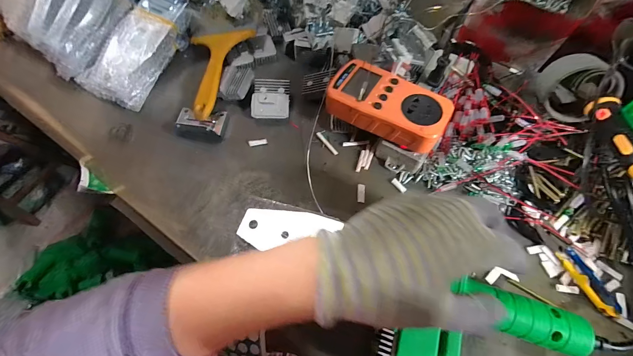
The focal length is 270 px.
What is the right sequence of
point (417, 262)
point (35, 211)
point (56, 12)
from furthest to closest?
point (35, 211) > point (56, 12) > point (417, 262)

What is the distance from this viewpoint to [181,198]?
300 mm

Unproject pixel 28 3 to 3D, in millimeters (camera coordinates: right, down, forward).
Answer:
(-333, -202, 315)

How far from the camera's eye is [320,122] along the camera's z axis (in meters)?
0.363

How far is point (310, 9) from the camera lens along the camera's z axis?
37.1 cm

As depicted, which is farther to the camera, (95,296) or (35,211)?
(35,211)

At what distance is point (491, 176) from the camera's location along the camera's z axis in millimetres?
314

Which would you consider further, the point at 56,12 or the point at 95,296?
the point at 56,12

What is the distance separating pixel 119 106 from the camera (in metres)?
0.349

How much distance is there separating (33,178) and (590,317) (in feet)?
5.019

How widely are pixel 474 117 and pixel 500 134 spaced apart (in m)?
0.041

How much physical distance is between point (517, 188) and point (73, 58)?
1.873 ft

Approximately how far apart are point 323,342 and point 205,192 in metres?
0.195

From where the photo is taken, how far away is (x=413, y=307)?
159mm

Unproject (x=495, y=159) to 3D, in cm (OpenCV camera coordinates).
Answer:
(21.1, -2.2, 32.0)

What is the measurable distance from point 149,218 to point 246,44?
0.271 meters

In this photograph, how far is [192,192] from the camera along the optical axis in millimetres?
303

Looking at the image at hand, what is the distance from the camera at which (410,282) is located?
0.511 ft

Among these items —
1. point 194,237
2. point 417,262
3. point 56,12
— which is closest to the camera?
point 417,262

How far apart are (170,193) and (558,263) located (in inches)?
16.42

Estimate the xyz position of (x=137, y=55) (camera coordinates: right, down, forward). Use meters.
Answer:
(-0.223, -0.152, 0.337)

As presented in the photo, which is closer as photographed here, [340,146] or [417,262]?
[417,262]

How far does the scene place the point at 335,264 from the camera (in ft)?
0.535
